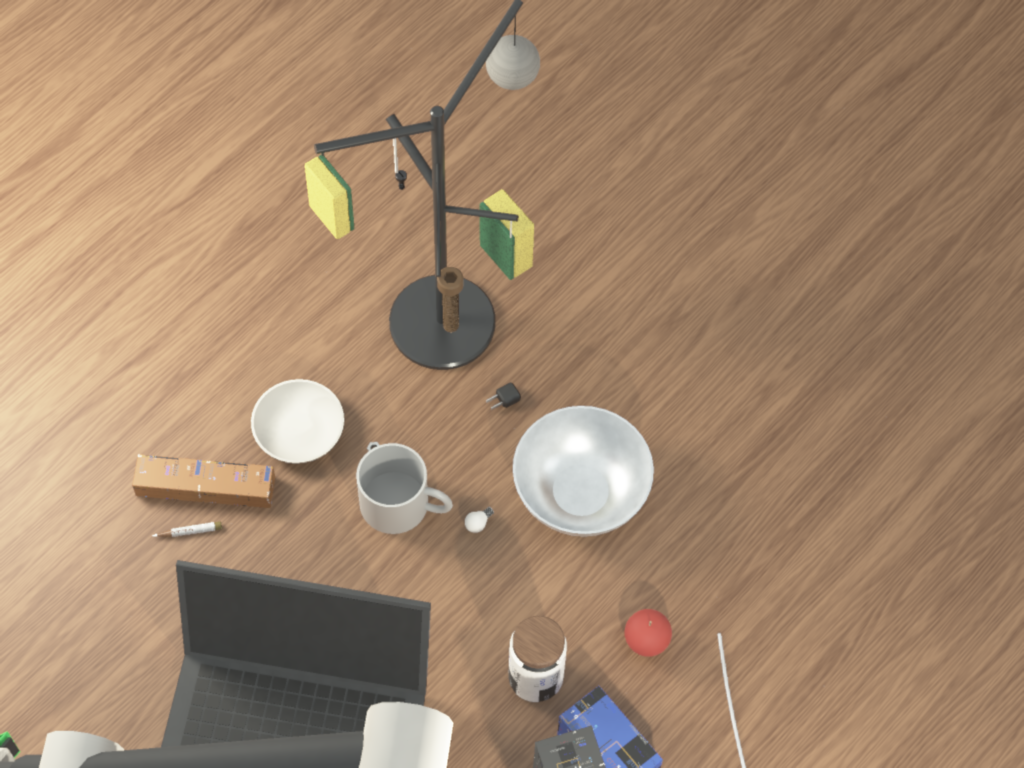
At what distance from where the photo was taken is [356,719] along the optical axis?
2.679m

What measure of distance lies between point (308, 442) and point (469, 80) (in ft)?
1.951

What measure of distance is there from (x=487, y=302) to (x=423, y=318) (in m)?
0.091

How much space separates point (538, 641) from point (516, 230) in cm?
51.6

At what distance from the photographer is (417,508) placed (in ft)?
9.090

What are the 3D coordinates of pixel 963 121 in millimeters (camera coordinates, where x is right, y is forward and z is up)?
(657, 3120, 382)

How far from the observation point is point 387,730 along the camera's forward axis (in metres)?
1.942

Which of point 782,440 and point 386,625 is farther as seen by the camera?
point 782,440

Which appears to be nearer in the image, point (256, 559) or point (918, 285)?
point (256, 559)

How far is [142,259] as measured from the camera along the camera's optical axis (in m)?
2.991

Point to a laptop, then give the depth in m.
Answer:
(289, 656), 2.678 m

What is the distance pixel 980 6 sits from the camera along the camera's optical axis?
10.549 feet

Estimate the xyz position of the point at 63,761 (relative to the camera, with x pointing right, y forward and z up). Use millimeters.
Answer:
(-444, 2120, -373)

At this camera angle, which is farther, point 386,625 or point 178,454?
point 178,454

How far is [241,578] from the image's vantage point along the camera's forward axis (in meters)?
2.572

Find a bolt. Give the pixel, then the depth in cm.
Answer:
(450, 294), 252.9 cm

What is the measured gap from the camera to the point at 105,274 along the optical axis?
2.979 m

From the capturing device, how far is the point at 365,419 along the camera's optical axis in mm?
2883

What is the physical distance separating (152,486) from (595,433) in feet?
1.922
